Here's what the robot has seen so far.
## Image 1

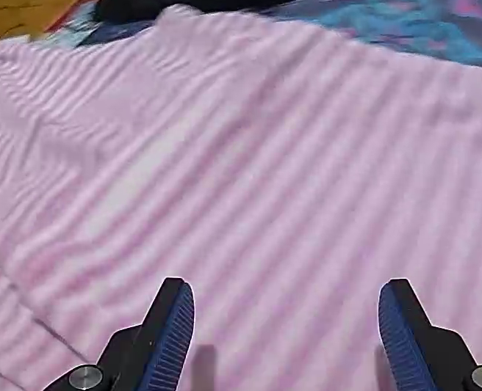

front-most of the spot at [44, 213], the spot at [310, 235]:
The spot at [310, 235].
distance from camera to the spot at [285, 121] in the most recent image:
231 mm.
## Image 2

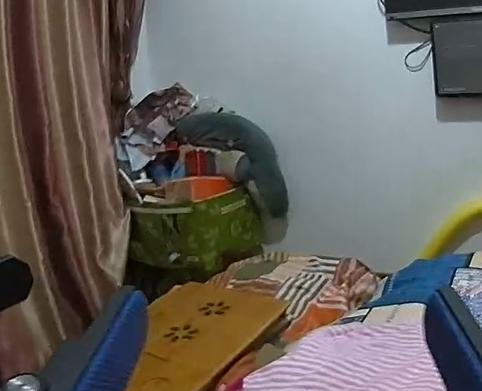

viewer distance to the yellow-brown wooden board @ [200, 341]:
978 mm.
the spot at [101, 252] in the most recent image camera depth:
1910 mm.
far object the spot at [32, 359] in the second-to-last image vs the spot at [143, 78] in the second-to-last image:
The spot at [143, 78] in the second-to-last image.
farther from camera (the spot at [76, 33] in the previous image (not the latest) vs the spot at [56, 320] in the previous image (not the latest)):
The spot at [76, 33] in the previous image (not the latest).
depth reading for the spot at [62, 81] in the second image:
1843 mm.
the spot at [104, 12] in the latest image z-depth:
2057 mm.
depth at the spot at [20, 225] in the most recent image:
1635 mm.
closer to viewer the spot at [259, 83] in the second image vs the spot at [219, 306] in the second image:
The spot at [219, 306] in the second image.
